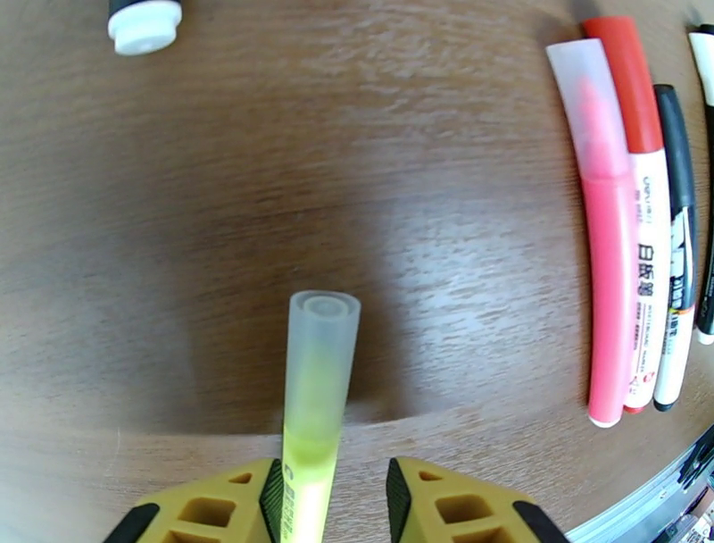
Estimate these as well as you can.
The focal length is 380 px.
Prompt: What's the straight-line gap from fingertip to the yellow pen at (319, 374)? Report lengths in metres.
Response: The gap is 0.030 metres.

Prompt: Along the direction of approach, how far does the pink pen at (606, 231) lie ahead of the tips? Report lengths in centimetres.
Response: Looks like 1.7 centimetres.

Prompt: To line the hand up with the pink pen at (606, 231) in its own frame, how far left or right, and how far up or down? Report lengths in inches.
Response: Move the gripper 2.7 inches right and 2.4 inches up.

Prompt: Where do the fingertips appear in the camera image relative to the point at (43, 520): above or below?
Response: In the camera image, the fingertips are above the point at (43, 520).

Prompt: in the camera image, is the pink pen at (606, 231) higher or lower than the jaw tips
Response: The pink pen at (606, 231) is higher in the camera image.

